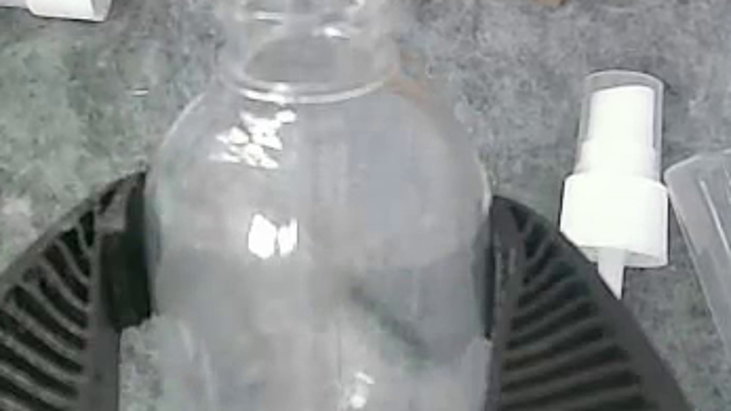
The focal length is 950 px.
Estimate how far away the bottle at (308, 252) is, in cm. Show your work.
Real size: about 4.2 cm
Opposite edges: (150, 252), (483, 252)
Size in pixels = 483 - 150 = 333 px
Depth = focal length * real size / size in pixels = 950 * 4.2 / 333 = 12.0 cm
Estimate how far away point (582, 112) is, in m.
0.234
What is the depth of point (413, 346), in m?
0.116
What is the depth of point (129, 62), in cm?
24.2
